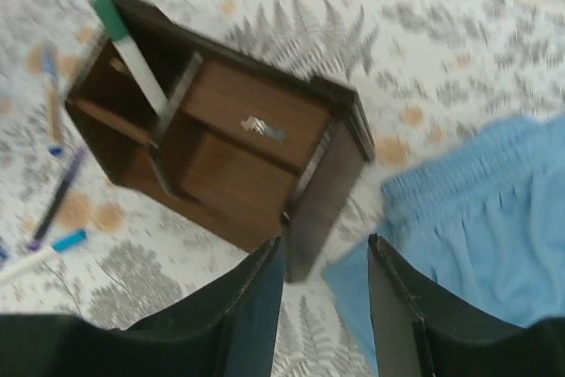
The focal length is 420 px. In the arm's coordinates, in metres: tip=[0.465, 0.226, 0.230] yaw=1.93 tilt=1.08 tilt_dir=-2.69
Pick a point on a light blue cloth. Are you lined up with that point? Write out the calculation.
Light blue cloth: at (531, 221)
Where the gripper would land if it went straight down: (371, 264)
Gap right in the image ≈ 0.116 m
Gap up in the image ≈ 0.027 m
Image right, in the arm's axes = (cos(yaw), sin(yaw)) = (cos(1.93), sin(1.93)) = (-0.352, 0.936)
Image up, in the arm's axes = (-sin(yaw), cos(yaw)) = (-0.936, -0.352)
Move = gap right * image right + gap up * image up = 0.116 * (-0.352, 0.936) + 0.027 * (-0.936, -0.352) = (-0.066, 0.099) m
New position = tip + move = (0.465, 0.226) + (-0.066, 0.099) = (0.399, 0.325) m
Length of the move = sqrt((-0.066)^2 + 0.099^2) = 0.119 m
Lined up (within 0.02 m)? 0.119 >= 0.02, so no
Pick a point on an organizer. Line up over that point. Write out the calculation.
Organizer: at (218, 150)
Where the gripper would land if it went straight down: (371, 264)
Gap right in the image ≈ -0.105 m
Gap up in the image ≈ 0.080 m
Image right, in the arm's axes = (cos(yaw), sin(yaw)) = (cos(1.93), sin(1.93)) = (-0.352, 0.936)
Image up, in the arm's axes = (-sin(yaw), cos(yaw)) = (-0.936, -0.352)
Move = gap right * image right + gap up * image up = -0.105 * (-0.352, 0.936) + 0.080 * (-0.936, -0.352) = (-0.038, -0.126) m
New position = tip + move = (0.465, 0.226) + (-0.038, -0.126) = (0.427, 0.100) m
Length of the move = sqrt((-0.038)^2 + (-0.126)^2) = 0.132 m
Lined up to begin with (within 0.02 m)? 0.132 >= 0.02, so no
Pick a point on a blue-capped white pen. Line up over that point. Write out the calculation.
Blue-capped white pen: at (6, 275)
Where the gripper would land if it went straight down: (371, 264)
Gap right in the image ≈ -0.356 m
Gap up in the image ≈ -0.012 m
Image right, in the arm's axes = (cos(yaw), sin(yaw)) = (cos(1.93), sin(1.93)) = (-0.352, 0.936)
Image up, in the arm's axes = (-sin(yaw), cos(yaw)) = (-0.936, -0.352)
Move = gap right * image right + gap up * image up = -0.356 * (-0.352, 0.936) + (-0.012) * (-0.936, -0.352) = (0.137, -0.329) m
New position = tip + move = (0.465, 0.226) + (0.137, -0.329) = (0.602, -0.103) m
Length of the move = sqrt(0.137^2 + (-0.329)^2) = 0.356 m
Lined up to begin with (within 0.02 m)? 0.356 >= 0.02, so no
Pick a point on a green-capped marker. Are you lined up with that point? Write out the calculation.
Green-capped marker: at (101, 2)
Where the gripper would land if it went straight down: (371, 264)
Gap right in the image ≈ -0.159 m
Gap up in the image ≈ 0.161 m
Image right, in the arm's axes = (cos(yaw), sin(yaw)) = (cos(1.93), sin(1.93)) = (-0.352, 0.936)
Image up, in the arm's axes = (-sin(yaw), cos(yaw)) = (-0.936, -0.352)
Move = gap right * image right + gap up * image up = -0.159 * (-0.352, 0.936) + 0.161 * (-0.936, -0.352) = (-0.095, -0.205) m
New position = tip + move = (0.465, 0.226) + (-0.095, -0.205) = (0.370, 0.021) m
Length of the move = sqrt((-0.095)^2 + (-0.205)^2) = 0.226 m
Lined up (within 0.02 m)? 0.226 >= 0.02, so no
